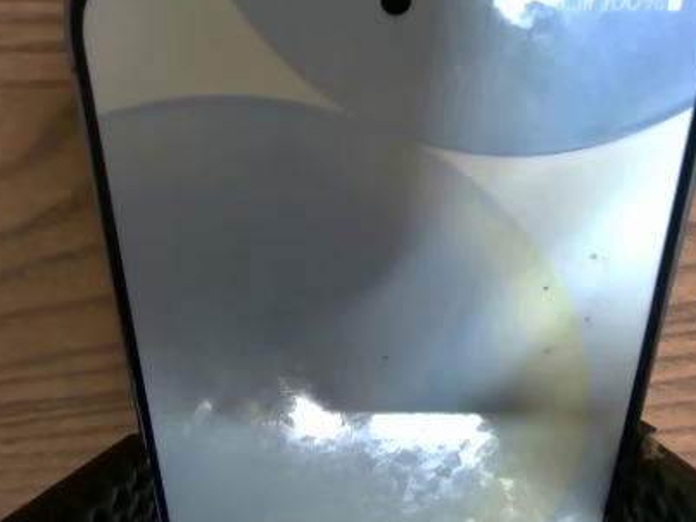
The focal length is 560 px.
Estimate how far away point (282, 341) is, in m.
0.076
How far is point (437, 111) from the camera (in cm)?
6.4
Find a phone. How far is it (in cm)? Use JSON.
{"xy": [398, 130], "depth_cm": 6.5}
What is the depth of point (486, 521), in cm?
8.8
